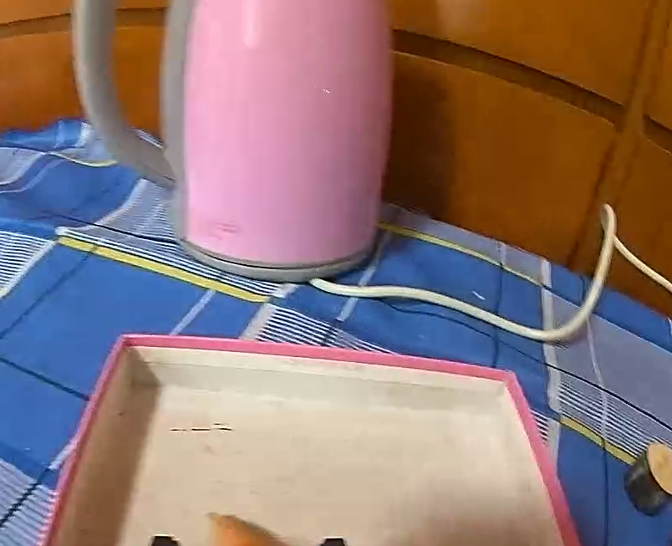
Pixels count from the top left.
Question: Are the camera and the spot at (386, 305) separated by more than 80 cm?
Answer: Nope.

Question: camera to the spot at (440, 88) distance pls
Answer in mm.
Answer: Approximately 432 mm.

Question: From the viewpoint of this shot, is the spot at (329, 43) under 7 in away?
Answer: Nope.

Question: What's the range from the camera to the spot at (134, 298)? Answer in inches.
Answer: Approximately 11.4 in.

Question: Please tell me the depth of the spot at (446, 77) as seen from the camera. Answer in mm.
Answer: Approximately 426 mm.

